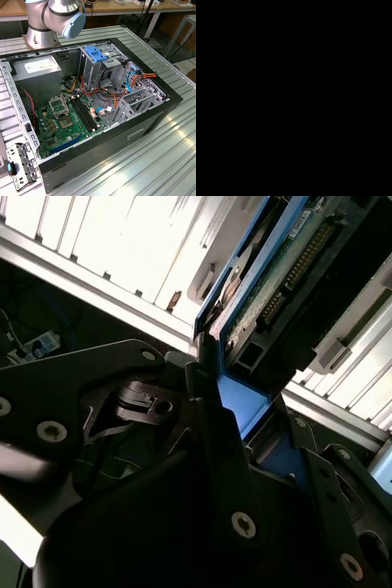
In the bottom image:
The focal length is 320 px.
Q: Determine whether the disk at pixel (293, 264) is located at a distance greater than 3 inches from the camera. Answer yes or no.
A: Yes.
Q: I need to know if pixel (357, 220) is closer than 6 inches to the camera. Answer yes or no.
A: Yes.
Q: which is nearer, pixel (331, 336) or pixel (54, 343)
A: pixel (331, 336)
